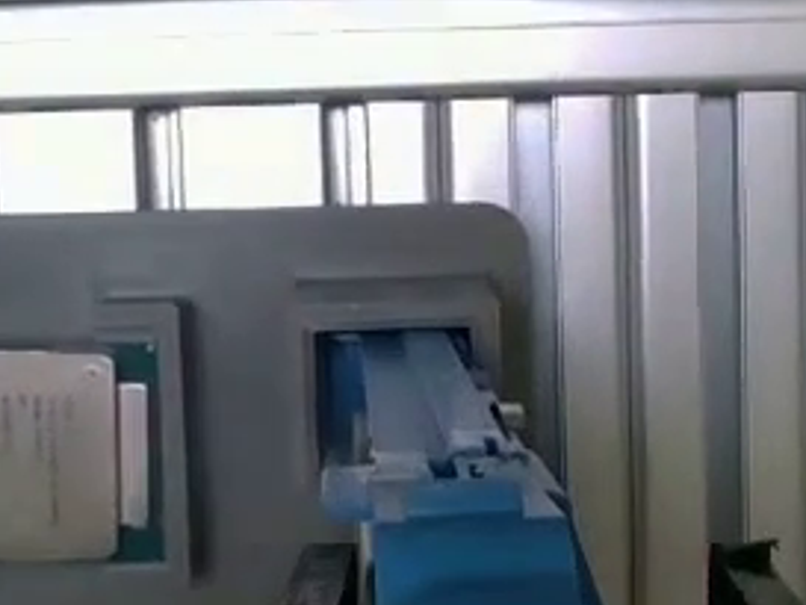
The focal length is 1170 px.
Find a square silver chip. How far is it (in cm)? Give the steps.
Position in the image: (19, 420)
Endpoints: (20, 352), (20, 559)
Size in pixels = 559 - 352 = 207 px
True size ~ 4.2 cm
Depth = focal length * true size / size in pixels = 1170 * 4.2 / 207 = 23.7 cm
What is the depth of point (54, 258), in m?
0.24
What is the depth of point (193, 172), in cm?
24.6
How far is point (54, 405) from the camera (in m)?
0.23
